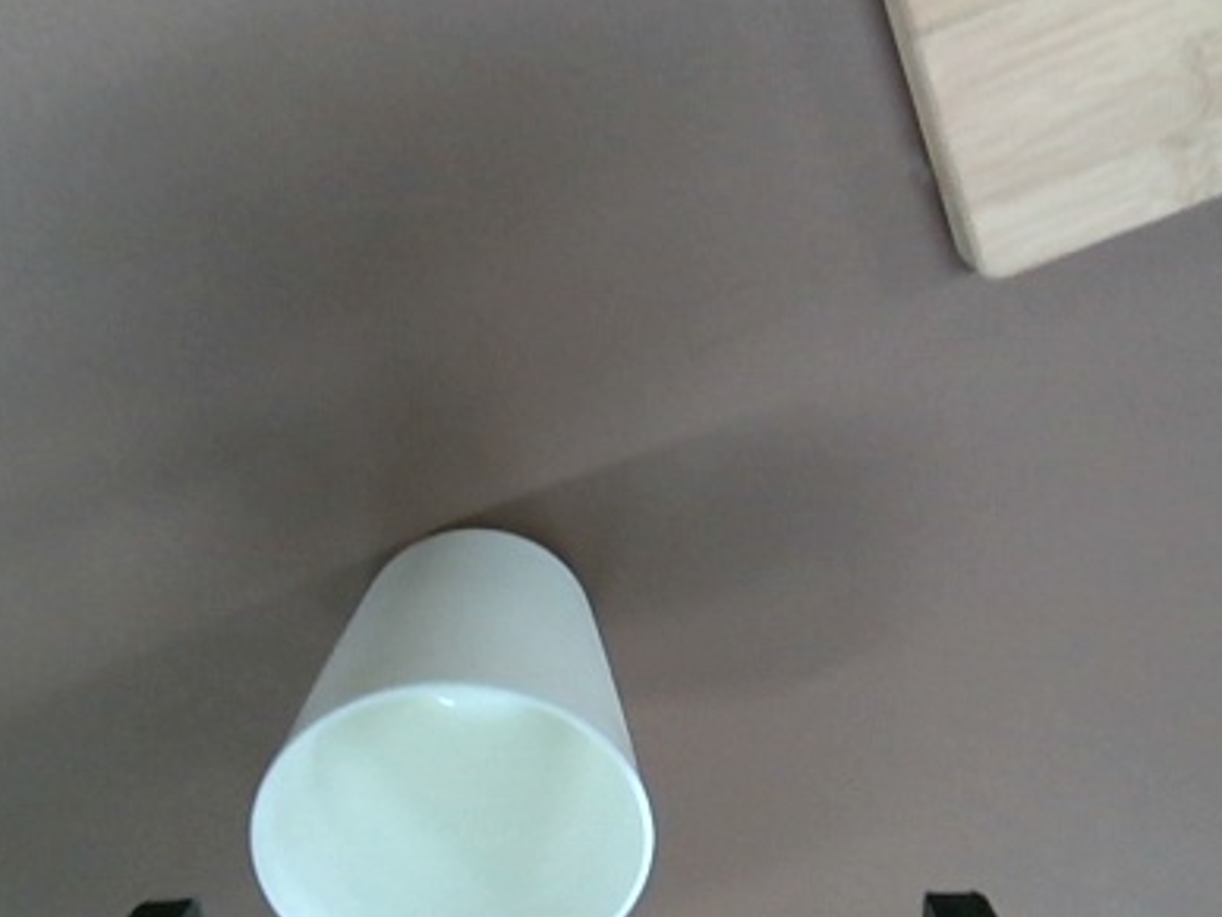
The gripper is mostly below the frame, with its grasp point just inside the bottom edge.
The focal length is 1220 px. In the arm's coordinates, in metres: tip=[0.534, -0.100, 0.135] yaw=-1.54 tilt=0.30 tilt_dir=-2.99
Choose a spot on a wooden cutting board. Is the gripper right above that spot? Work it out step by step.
Wooden cutting board: at (1116, 70)
Where the gripper would land: (568, 483)
Offset right in the image ≈ 0.113 m
Offset up in the image ≈ 0.095 m
Image right, in the arm's axes = (cos(yaw), sin(yaw)) = (cos(-1.54), sin(-1.54)) = (0.031, -1.000)
Image up, in the arm's axes = (-sin(yaw), cos(yaw)) = (1.000, 0.031)
Move = offset right * image right + offset up * image up = 0.113 * (0.031, -1.000) + 0.095 * (1.000, 0.031) = (0.099, -0.110) m
Goal = tip + move = (0.534, -0.100) + (0.099, -0.110) = (0.633, -0.210) m
Length of the move = sqrt(0.099^2 + (-0.110)^2) = 0.148 m
Lined up (within 0.02 m)? 0.148 >= 0.02, so no
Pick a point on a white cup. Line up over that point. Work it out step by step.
White cup: at (451, 814)
Where the gripper would land: (568, 483)
Offset right in the image ≈ -0.029 m
Offset up in the image ≈ -0.064 m
Image right, in the arm's axes = (cos(yaw), sin(yaw)) = (cos(-1.54), sin(-1.54)) = (0.031, -1.000)
Image up, in the arm's axes = (-sin(yaw), cos(yaw)) = (1.000, 0.031)
Move = offset right * image right + offset up * image up = -0.029 * (0.031, -1.000) + (-0.064) * (1.000, 0.031) = (-0.065, 0.027) m
Goal = tip + move = (0.534, -0.100) + (-0.065, 0.027) = (0.469, -0.073) m
Length of the move = sqrt((-0.065)^2 + 0.027^2) = 0.070 m
Lined up before moving (within 0.02 m)? 0.070 >= 0.02, so no
